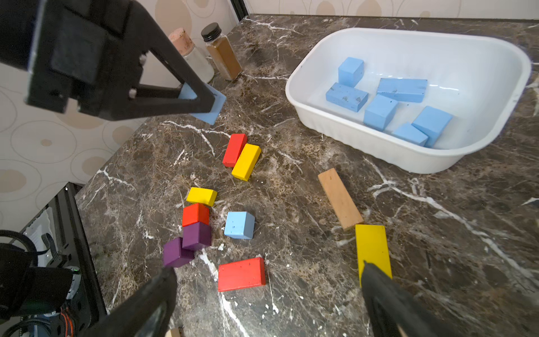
### Right or left: which way to slide the gripper toward the yellow bar at <251, 151>? Reply in plain English.
That's left.

### Distance of the white tub at <476, 70> from the gripper fingertips? Reply in plain English.
The fingertips are 33.4 cm from the white tub at <476, 70>.

### how far ahead along the gripper direction is the purple cube at <176, 256>
Reply in plain English.
I'd say 12.1 cm.

### Camera distance of the red bar at <242, 274>? Reply in plain English.
The red bar at <242, 274> sits about 23.8 cm away.

### Looking at the image, how far left or right of the fingertips is the red bar at <242, 274>? Reply in plain English.
Roughly 3.4 cm left.

